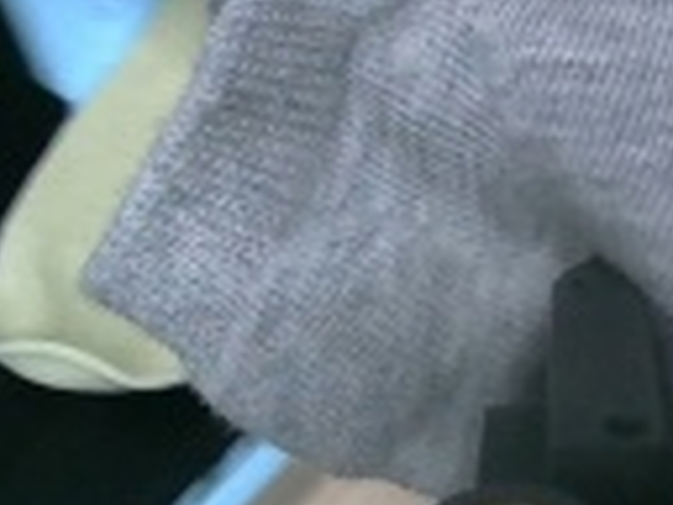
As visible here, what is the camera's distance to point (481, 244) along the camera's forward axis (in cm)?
12.1

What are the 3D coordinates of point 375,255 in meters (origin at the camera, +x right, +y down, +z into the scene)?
(0.005, 0.000, 0.121)

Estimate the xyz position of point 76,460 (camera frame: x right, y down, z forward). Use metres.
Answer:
(-0.061, 0.050, 0.292)

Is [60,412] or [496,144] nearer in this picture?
[496,144]

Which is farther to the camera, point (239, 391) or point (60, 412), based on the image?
point (60, 412)

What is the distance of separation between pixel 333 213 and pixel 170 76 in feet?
0.604

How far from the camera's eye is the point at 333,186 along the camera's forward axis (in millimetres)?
120

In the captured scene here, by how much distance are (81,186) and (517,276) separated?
0.193 m

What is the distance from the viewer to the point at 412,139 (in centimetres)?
11.5

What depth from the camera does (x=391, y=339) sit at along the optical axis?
0.410 feet

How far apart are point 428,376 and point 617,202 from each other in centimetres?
3.1

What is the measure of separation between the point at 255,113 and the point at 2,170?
194 mm

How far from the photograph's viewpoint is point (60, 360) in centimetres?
27.9

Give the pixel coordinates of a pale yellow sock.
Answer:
(70,260)

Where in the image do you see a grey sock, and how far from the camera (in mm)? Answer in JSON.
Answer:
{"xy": [502, 118], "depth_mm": 108}

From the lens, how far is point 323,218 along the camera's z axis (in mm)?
121

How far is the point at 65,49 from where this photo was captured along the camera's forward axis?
0.302 meters

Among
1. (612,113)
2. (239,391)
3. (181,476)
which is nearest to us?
(612,113)

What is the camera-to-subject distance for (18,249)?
294 millimetres
